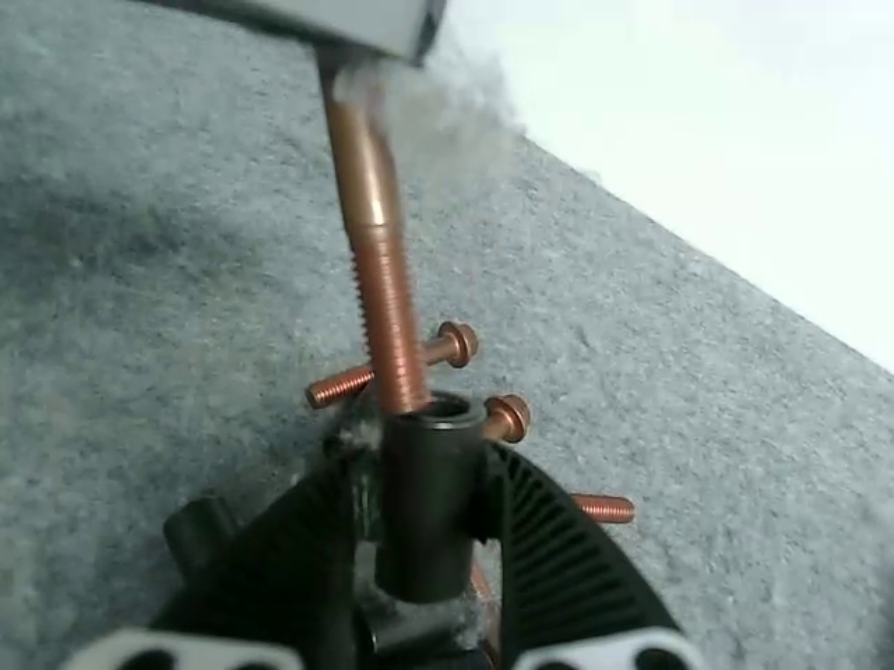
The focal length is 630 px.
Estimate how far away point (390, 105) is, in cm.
11.3
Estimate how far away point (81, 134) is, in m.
0.292
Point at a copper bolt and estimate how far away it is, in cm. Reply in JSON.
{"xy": [361, 154], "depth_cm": 11.1}
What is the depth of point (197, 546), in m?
0.168
